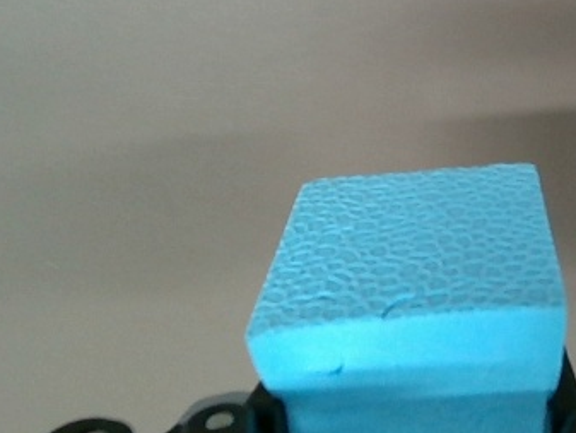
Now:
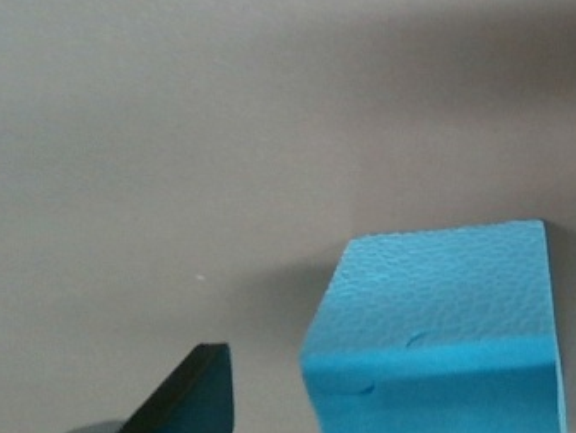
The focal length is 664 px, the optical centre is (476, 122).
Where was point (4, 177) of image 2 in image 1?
out of view
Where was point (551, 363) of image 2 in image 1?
moved
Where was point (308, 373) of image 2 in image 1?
moved
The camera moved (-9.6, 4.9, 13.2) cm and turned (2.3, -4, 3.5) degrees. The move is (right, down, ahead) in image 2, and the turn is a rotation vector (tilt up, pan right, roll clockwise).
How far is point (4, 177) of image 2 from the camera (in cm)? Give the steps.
Same point in image 1: out of view, so can't triangulate
Depth by eye ≈ 20.4 cm
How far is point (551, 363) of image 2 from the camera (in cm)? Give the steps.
Same point in image 1: it moved, so can't triangulate
Depth by eye ≈ 14.5 cm
